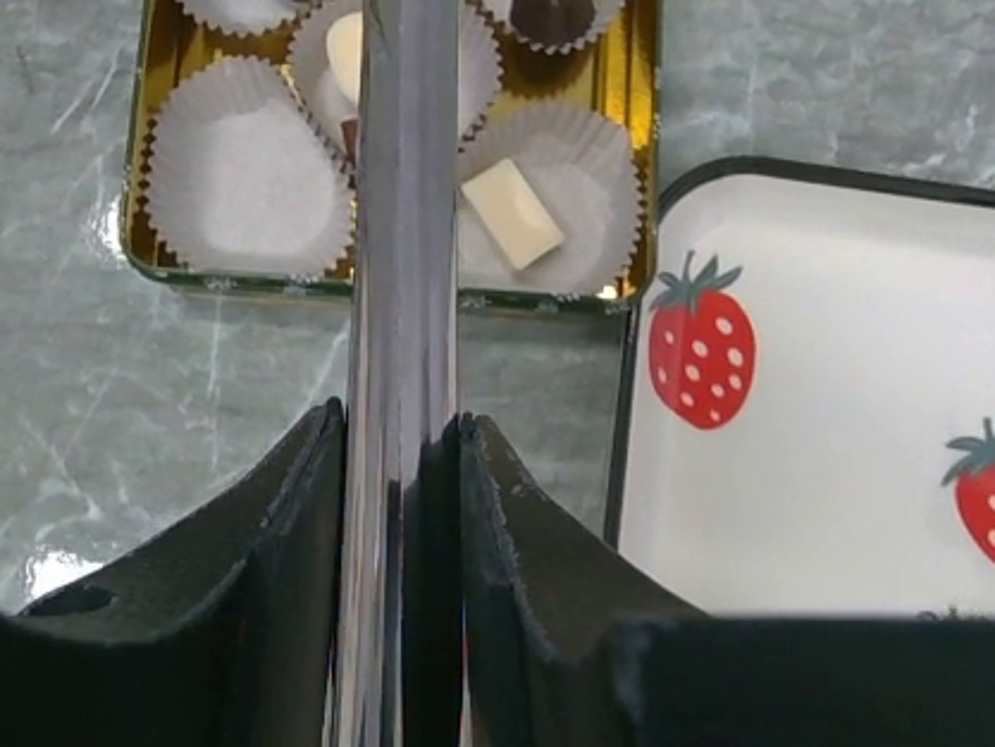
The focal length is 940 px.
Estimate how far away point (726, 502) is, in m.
0.340
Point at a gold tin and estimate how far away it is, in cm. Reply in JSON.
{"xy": [607, 77], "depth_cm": 33.5}
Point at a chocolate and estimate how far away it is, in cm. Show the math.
Pixel: (549, 5)
Edges: (511, 3), (592, 3)
Span in pixels = 592 − 511 = 81 px
Actual span ≈ 2.9 cm
Distance from the camera = focal length × actual span / span in pixels = 940 × 2.9 / 81 = 33.7 cm
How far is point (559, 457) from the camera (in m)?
0.342
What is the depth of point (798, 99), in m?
0.361
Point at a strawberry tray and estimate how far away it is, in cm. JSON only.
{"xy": [910, 397], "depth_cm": 34.8}
